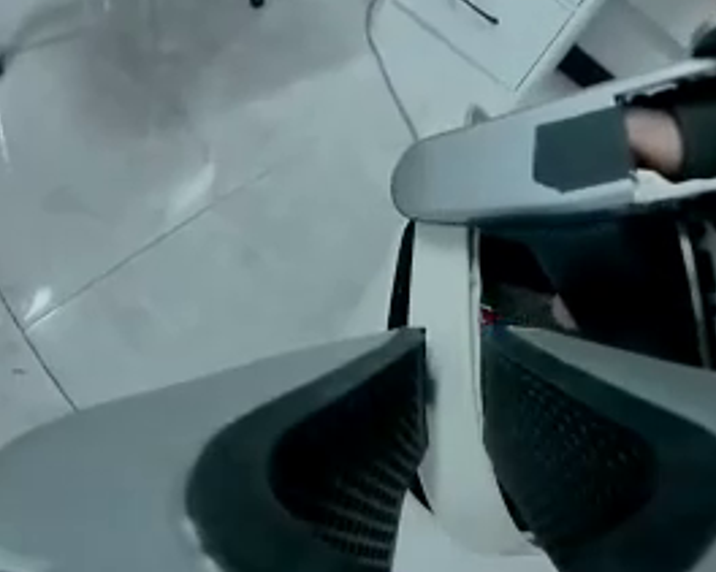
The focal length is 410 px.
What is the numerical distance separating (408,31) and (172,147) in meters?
0.474

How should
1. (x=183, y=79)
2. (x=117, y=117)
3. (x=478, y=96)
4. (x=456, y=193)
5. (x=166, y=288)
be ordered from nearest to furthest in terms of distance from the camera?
(x=456, y=193) < (x=166, y=288) < (x=117, y=117) < (x=183, y=79) < (x=478, y=96)

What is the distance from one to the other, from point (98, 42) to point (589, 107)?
2.110ft

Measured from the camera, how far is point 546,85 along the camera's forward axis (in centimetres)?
85.9

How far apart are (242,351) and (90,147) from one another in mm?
280

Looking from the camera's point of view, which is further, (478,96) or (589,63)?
(589,63)

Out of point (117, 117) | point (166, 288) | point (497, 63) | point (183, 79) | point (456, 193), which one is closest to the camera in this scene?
point (456, 193)

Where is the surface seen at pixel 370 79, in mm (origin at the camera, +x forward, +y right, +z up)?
(630, 10, 340)

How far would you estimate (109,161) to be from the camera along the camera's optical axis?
0.428 metres

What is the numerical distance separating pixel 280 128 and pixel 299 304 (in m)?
0.242

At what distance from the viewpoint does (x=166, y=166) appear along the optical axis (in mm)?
450

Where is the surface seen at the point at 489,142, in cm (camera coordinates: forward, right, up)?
(10.5, 3.6, 3.9)

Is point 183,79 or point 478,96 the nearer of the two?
point 183,79

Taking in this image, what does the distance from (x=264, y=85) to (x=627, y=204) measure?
57.1 cm

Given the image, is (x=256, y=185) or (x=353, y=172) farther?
(x=353, y=172)

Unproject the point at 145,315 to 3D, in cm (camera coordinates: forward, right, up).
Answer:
(38.7, -19.4, -3.5)

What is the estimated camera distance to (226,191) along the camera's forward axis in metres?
0.463

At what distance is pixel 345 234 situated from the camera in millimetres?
492

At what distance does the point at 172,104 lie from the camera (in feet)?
1.583

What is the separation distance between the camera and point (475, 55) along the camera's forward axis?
0.601 meters

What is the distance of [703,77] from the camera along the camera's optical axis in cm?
6.8

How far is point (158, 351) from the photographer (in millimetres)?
380

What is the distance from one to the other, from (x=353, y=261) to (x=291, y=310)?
0.093m
